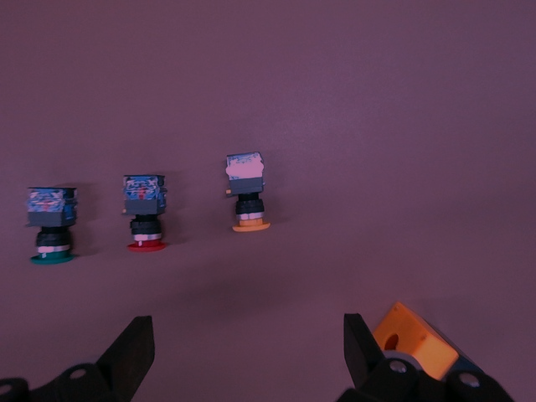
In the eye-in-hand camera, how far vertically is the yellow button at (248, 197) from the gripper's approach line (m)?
Up 0.046 metres
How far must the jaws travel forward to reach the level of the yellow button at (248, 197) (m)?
0.168 metres
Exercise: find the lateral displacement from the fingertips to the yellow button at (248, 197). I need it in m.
Left 0.009 metres
